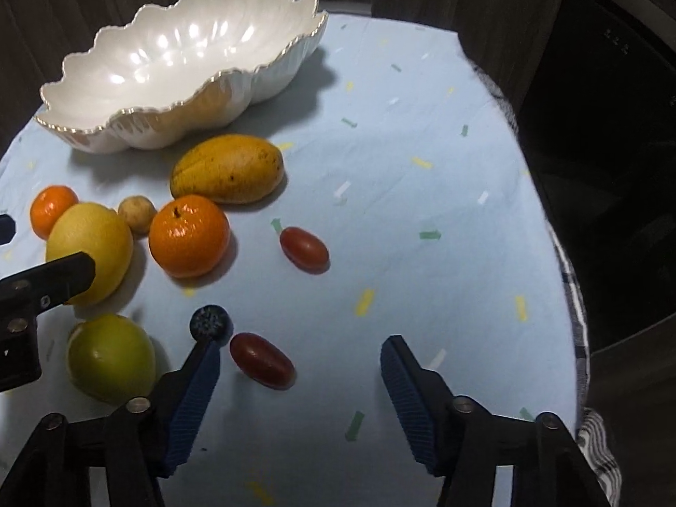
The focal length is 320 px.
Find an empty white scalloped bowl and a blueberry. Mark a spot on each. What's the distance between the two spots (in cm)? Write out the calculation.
Empty white scalloped bowl: pixel (192, 67), depth ≈ 29.0 cm
Blueberry: pixel (210, 323), depth ≈ 15.3 cm
Gap across the image ≈ 25.4 cm
Depth gap = 29.0 − 15.3 = 13.7 cm
Straight-line distance = √(gap across the image² + depth gap²) = √(25.4² + 13.7²) = 28.9 cm
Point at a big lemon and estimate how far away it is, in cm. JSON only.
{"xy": [95, 233], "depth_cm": 14.7}
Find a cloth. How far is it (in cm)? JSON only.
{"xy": [425, 222], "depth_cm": 18.3}
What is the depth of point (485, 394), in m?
0.134
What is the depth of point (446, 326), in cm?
15.4
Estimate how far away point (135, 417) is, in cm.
6.8
